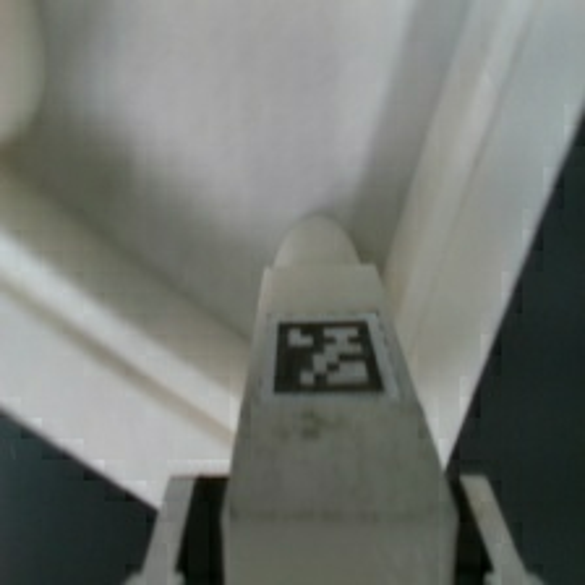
> Pixel (560, 45) is how far from the camera?
10.3 cm
> Estimate how far pixel (419, 82) lies from pixel (560, 45) in the physical scene.
3.8 cm
> Using depth, how far is pixel (515, 403) from pixel (536, 238)?
3.5 cm
> How far away from the viewer does pixel (419, 82) sit?
13.0 cm
